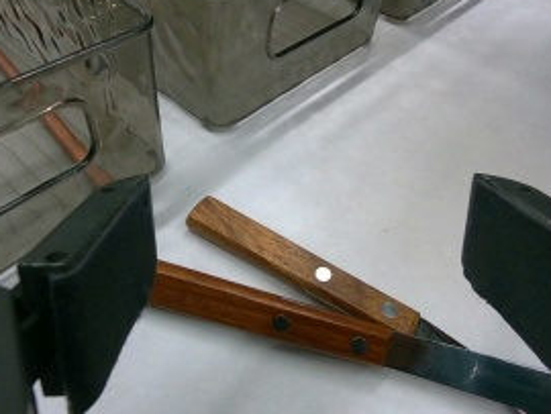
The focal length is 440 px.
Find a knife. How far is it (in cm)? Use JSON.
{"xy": [217, 223], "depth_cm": 18.1}
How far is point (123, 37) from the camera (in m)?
0.150
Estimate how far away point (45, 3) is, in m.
0.213
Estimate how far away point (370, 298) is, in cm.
16.1
